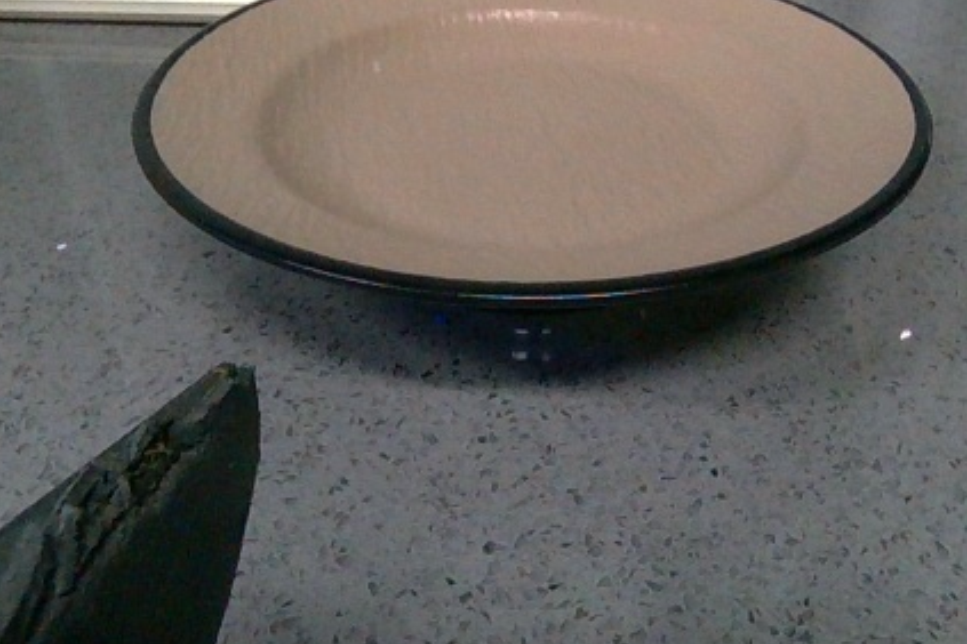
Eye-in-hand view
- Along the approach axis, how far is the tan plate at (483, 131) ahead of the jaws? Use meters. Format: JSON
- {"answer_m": 0.194}
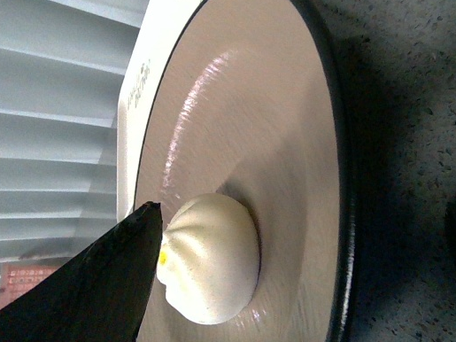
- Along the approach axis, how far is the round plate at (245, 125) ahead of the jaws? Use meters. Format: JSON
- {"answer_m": 0.093}
